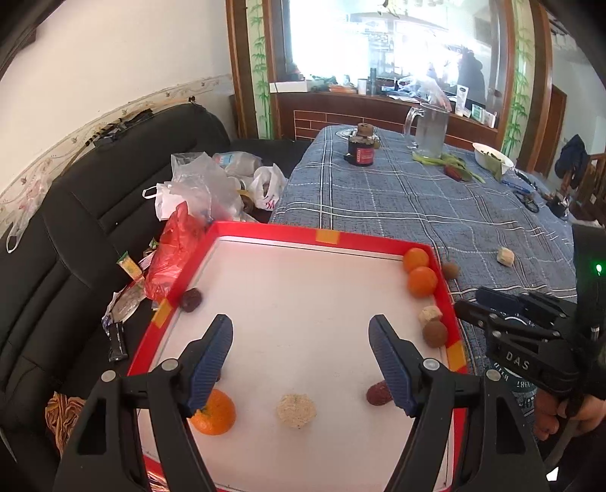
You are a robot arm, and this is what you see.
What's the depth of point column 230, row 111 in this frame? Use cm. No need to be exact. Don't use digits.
One hundred thirty-eight centimetres.
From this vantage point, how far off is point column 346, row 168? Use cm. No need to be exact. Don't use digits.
Forty-four centimetres.
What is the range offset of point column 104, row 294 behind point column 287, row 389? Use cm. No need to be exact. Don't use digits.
Forty-three centimetres.
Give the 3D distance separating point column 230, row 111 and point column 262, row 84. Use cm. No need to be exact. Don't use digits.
Thirty-seven centimetres.
